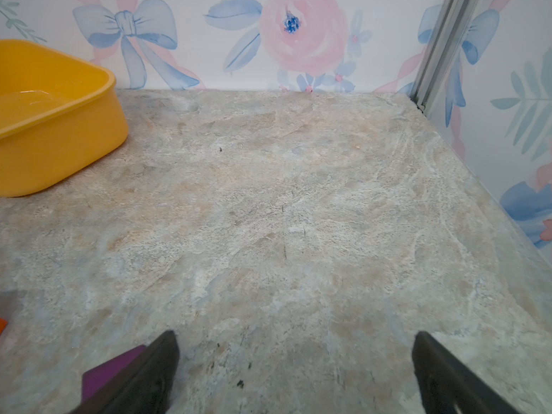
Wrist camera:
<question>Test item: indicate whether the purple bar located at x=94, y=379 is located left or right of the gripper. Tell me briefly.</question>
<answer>Easy: left.</answer>
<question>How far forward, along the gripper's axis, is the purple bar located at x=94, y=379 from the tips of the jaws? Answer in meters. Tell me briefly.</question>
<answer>Approx. 0.021 meters.</answer>
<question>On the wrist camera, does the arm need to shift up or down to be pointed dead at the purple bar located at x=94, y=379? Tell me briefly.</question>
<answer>Down, as the camera sees it.</answer>
